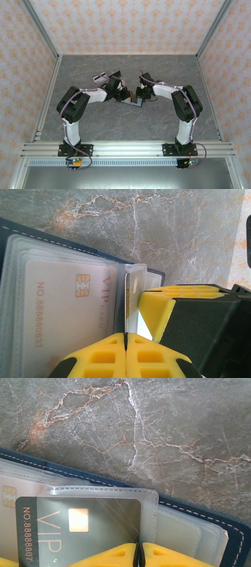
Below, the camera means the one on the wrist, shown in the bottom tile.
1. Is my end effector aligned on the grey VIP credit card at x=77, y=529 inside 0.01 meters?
No.
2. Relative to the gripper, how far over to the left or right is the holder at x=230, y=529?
Right 3.6 centimeters.
